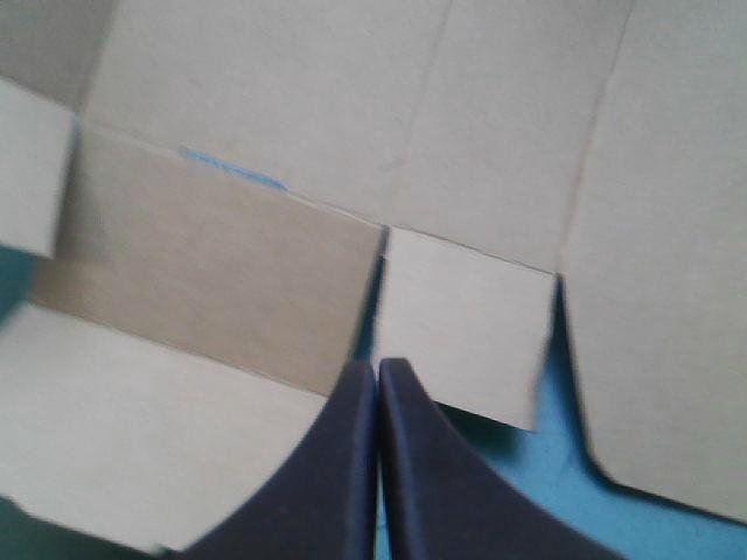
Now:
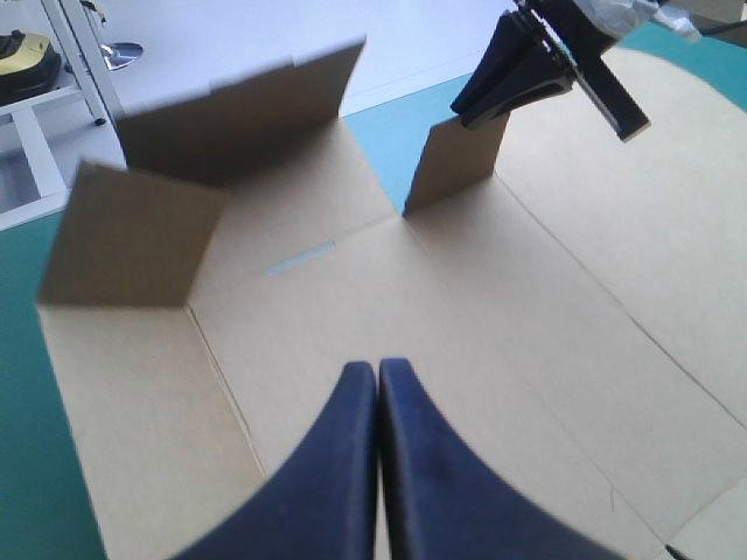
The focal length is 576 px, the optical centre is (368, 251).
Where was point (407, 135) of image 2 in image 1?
out of view
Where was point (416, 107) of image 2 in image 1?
out of view
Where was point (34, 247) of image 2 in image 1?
out of view
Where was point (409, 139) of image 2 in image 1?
out of view
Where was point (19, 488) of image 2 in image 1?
out of view
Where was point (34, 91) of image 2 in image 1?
out of view
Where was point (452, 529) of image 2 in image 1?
on the gripper
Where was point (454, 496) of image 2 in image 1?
on the gripper
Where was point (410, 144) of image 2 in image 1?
out of view
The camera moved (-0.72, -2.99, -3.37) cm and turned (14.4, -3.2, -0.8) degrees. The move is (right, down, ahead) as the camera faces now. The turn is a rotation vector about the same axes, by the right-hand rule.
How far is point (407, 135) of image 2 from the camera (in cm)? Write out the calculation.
In image 1: out of view, so can't triangulate
Estimated depth ≈ 72.8 cm
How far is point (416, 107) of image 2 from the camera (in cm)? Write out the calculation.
In image 1: out of view, so can't triangulate
Estimated depth ≈ 78.4 cm
